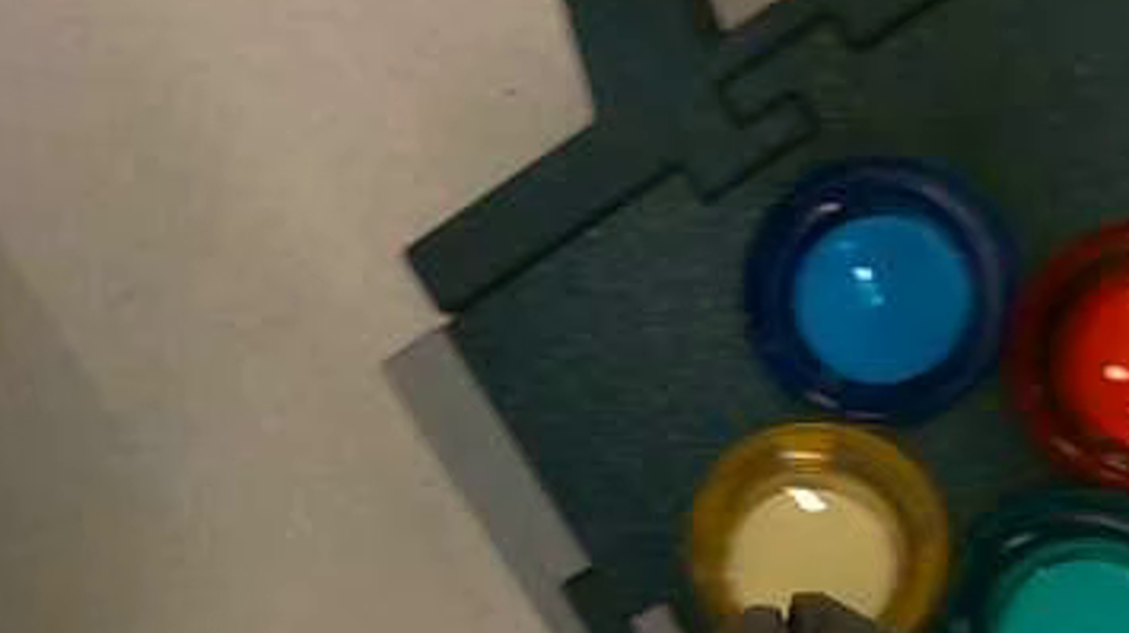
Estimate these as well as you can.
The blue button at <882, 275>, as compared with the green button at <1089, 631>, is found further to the left in the image.
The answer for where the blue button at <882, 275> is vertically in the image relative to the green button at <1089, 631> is up.
